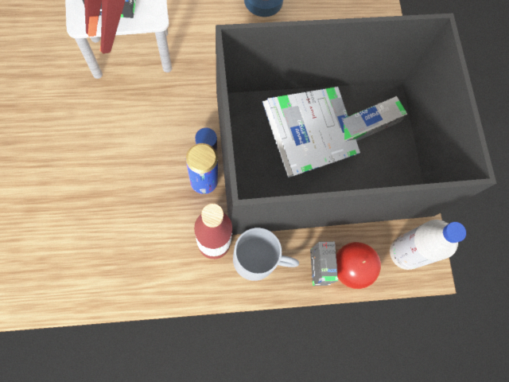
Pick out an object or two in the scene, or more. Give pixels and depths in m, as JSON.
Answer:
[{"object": "mug", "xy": [259, 255], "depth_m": 0.886}, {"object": "can", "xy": [203, 168], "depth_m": 0.789}]

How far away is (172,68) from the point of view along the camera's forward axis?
985 millimetres

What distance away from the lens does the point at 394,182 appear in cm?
94.6

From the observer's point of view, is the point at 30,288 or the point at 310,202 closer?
the point at 310,202

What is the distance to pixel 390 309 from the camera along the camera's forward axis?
167.0cm

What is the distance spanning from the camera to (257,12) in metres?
1.019

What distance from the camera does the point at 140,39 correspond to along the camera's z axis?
0.998 m

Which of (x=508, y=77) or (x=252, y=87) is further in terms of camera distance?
(x=508, y=77)

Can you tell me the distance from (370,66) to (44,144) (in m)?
0.646

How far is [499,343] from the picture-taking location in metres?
1.663

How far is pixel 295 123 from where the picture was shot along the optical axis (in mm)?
843

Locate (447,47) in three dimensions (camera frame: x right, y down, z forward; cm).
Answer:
(32.9, -24.5, 81.7)

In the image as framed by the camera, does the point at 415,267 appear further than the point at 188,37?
No

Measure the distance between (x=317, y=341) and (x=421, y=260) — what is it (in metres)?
0.907

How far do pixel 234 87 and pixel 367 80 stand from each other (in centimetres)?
27.5

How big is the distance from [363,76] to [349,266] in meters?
0.392

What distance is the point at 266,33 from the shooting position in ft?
2.587

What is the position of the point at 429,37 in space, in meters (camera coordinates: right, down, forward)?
(0.312, -0.273, 0.855)
